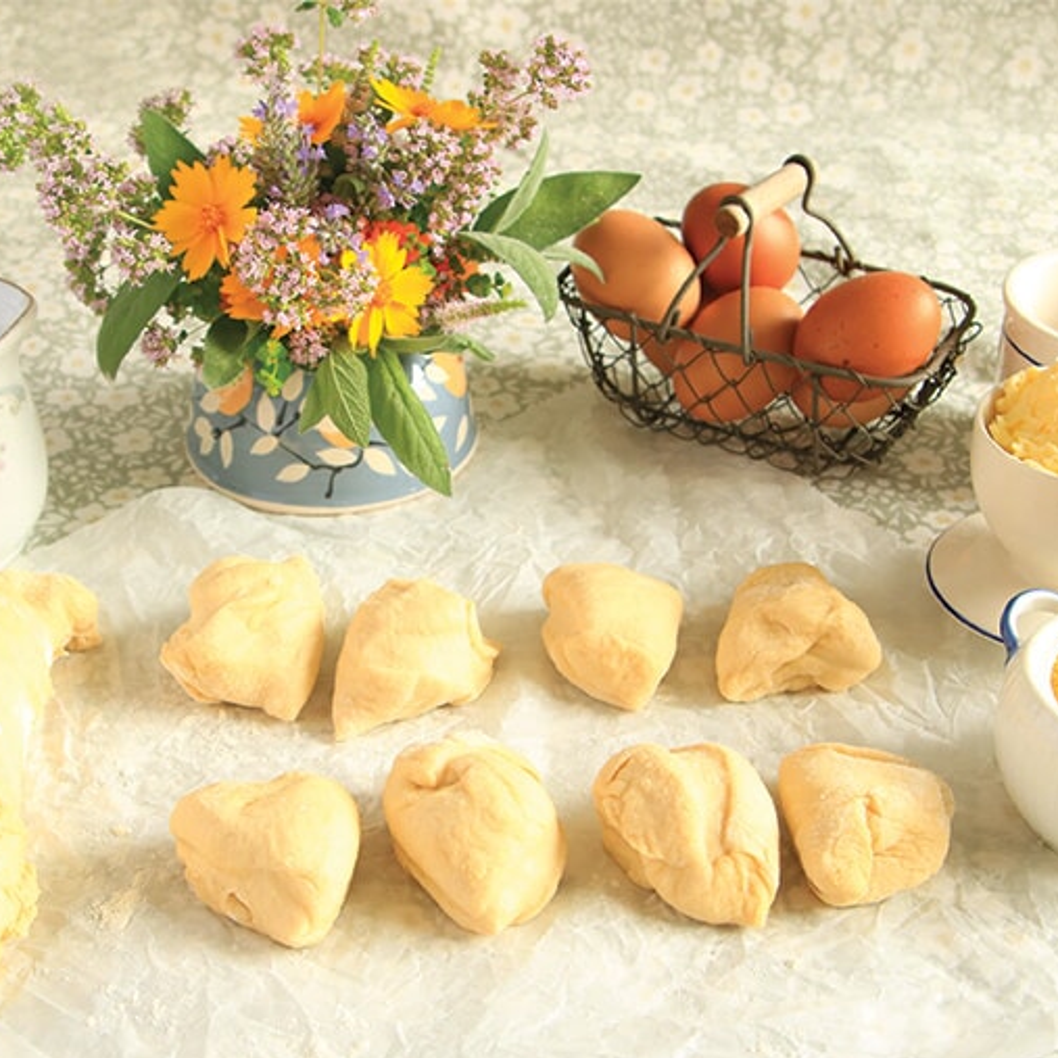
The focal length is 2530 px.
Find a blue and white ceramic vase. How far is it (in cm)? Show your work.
Pixel: (318, 455)
Edges: (190, 453), (474, 430)
Span in pixels = √((474 - 190)² + (453 - 430)²) = 285 px
Real span ≈ 10.9 cm
Depth = focal length · real span / span in pixels = 2530 · 10.9 / 285 = 96.8 cm
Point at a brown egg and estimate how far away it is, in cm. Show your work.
Pixel: (867, 343)
Edges: (808, 416), (919, 278)
Span in pixels = √((919 - 808)² + (416 - 278)²) = 177 px
Real span ≈ 6.5 cm
Depth = focal length · real span / span in pixels = 2530 · 6.5 / 177 = 92.9 cm
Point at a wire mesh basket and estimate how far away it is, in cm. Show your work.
Pixel: (754, 376)
Edges: (583, 343), (954, 372)
Span in pixels = √((954 - 583)² + (372 - 343)²) = 372 px
Real span ≈ 14.4 cm
Depth = focal length · real span / span in pixels = 2530 · 14.4 / 372 = 97.9 cm
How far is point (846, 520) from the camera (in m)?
0.962
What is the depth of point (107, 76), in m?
1.297
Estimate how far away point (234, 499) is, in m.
0.975
